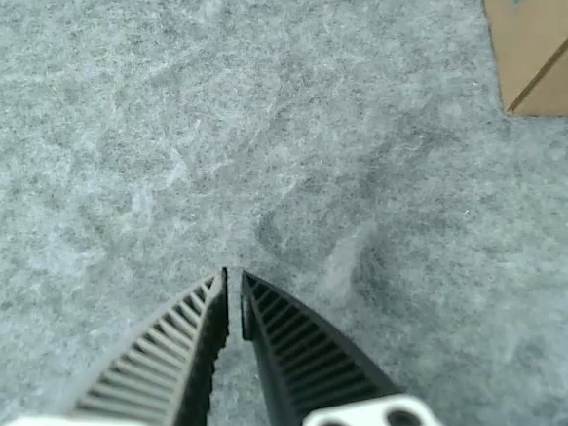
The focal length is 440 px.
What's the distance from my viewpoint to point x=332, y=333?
about 10.1 centimeters
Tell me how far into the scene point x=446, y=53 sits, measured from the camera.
about 18.6 centimeters
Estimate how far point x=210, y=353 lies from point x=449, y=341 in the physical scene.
about 8.2 centimeters
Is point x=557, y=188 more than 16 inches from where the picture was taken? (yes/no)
no
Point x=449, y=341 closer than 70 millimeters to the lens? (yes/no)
no
